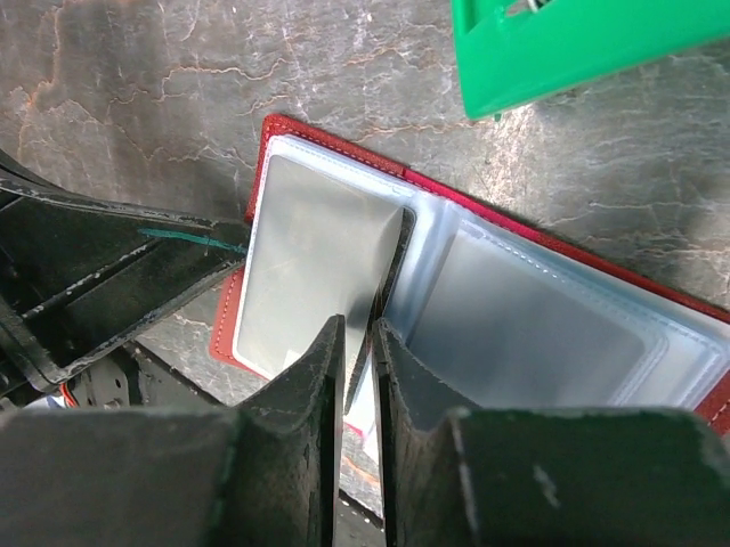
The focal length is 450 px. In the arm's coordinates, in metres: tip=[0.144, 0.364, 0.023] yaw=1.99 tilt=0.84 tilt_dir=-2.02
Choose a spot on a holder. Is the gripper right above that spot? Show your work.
Holder: at (332, 141)
Going straight down, the gripper lands at: (361, 325)
Gap right in the image ≈ -0.016 m
Gap up in the image ≈ 0.060 m
Image right, in the arm's axes = (cos(yaw), sin(yaw)) = (cos(1.99), sin(1.99)) = (-0.407, 0.913)
Image up, in the arm's axes = (-sin(yaw), cos(yaw)) = (-0.913, -0.407)
Move = gap right × image right + gap up × image up = -0.016 × (-0.407, 0.913) + 0.060 × (-0.913, -0.407) = (-0.048, -0.039) m
Target = tip + move = (0.144, 0.364) + (-0.048, -0.039) = (0.096, 0.325) m
Distance to move = √((-0.048)² + (-0.039)²) = 0.062 m
Lined up (within 0.02 m)? 0.062 ≥ 0.02, so no
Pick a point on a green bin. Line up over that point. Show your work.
Green bin: at (570, 47)
Going straight down, the gripper lands at: (361, 325)
Gap right in the image ≈ 0.069 m
Gap up in the image ≈ 0.069 m
Image right, in the arm's axes = (cos(yaw), sin(yaw)) = (cos(1.99), sin(1.99)) = (-0.407, 0.913)
Image up, in the arm's axes = (-sin(yaw), cos(yaw)) = (-0.913, -0.407)
Move = gap right × image right + gap up × image up = 0.069 × (-0.407, 0.913) + 0.069 × (-0.913, -0.407) = (-0.091, 0.035) m
Target = tip + move = (0.144, 0.364) + (-0.091, 0.035) = (0.053, 0.399) m
Distance to move = √((-0.091)² + 0.035²) = 0.097 m
Lined up already (within 0.02 m)? 0.097 ≥ 0.02, so no
